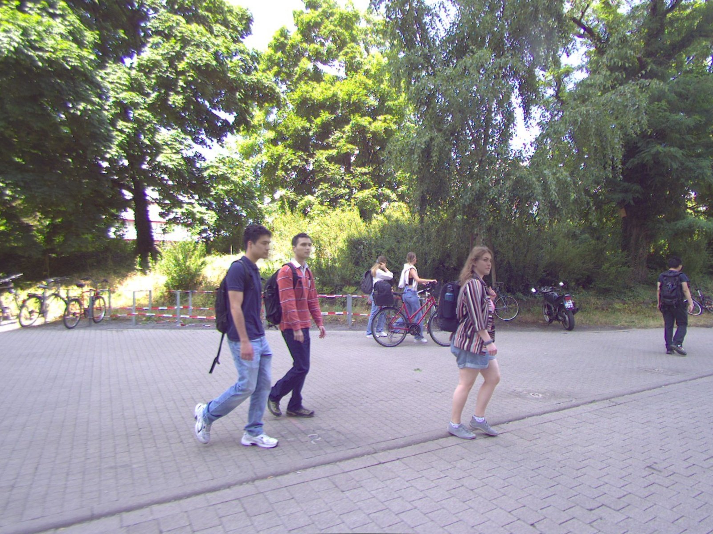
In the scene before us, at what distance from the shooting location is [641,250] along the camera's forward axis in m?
16.1

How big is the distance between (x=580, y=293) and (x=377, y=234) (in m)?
7.18

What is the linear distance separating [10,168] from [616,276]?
1847cm

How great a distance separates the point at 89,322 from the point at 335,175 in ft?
46.4

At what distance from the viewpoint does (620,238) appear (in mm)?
16289

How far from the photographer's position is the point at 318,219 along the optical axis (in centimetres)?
1697

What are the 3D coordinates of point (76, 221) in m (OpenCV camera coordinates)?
(-8.54, -1.34, 13.60)

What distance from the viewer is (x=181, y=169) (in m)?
14.6

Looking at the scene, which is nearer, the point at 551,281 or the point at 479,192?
the point at 479,192

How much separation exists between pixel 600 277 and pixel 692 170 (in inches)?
163

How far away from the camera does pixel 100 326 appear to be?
369 inches

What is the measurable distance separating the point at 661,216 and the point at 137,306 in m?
17.5

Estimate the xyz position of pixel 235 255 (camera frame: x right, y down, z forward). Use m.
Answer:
(-1.00, -0.09, 3.65)

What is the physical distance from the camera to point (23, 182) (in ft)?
40.4

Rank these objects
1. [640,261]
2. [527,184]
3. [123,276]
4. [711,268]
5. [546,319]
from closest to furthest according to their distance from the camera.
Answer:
[527,184] → [546,319] → [123,276] → [640,261] → [711,268]

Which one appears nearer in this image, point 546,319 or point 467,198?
point 467,198

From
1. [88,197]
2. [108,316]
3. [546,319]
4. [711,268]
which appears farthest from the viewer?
[711,268]

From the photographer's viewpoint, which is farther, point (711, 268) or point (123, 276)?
point (711, 268)

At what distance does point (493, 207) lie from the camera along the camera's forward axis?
33.2 feet

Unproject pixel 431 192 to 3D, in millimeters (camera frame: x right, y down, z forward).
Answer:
(1836, -1750, 10759)

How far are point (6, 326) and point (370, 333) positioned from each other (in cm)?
736

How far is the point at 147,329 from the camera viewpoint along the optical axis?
912 cm

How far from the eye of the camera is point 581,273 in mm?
14995
